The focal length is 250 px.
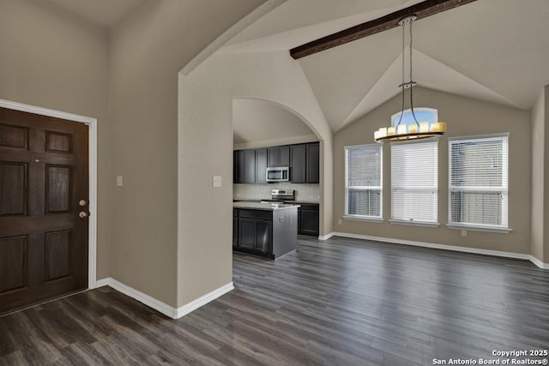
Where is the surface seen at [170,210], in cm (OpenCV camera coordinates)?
(-105, 28, 254)

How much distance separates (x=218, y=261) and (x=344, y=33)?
3.73 metres

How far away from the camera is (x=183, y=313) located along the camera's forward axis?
250cm

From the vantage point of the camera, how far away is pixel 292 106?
450 cm

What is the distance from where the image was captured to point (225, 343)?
207cm

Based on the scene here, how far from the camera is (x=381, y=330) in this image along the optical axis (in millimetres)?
2256

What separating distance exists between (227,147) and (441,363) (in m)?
2.79

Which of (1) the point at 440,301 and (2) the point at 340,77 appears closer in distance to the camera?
(1) the point at 440,301

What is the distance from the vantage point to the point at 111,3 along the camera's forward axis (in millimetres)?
2822

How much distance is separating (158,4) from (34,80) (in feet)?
5.01

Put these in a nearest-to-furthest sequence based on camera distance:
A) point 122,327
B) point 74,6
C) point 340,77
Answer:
1. point 122,327
2. point 74,6
3. point 340,77

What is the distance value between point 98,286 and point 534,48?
253 inches

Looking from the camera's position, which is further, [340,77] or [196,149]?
[340,77]

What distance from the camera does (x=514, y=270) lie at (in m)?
3.85

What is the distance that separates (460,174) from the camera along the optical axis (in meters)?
5.00

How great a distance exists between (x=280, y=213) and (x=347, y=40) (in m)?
3.00

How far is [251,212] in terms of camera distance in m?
4.50

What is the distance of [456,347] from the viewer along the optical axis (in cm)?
202

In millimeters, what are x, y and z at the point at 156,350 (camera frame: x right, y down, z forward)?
(-930, 1319, 1984)

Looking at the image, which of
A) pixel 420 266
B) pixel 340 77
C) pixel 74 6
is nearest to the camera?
pixel 74 6

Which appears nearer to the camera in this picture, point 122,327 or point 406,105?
point 122,327

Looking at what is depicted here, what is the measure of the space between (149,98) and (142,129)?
1.19ft

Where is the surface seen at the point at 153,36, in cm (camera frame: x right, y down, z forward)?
(-133, -161, 276)
